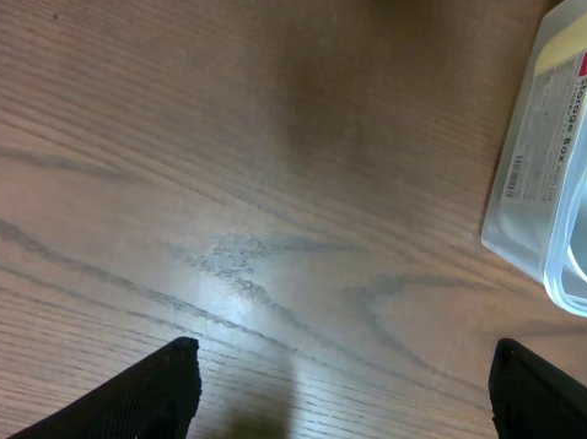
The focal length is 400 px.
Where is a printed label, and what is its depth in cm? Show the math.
Pixel: (550, 120)
Endpoints: (528, 201), (568, 60)
Span in pixels = √((568 − 528)² + (201 − 60)²) = 147 px
True span ≈ 7.4 cm
Depth = focal length × true span ÷ span in pixels = 400 × 7.4 ÷ 147 = 20.1 cm
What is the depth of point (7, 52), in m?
0.230
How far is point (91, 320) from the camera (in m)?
0.257
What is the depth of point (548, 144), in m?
0.203
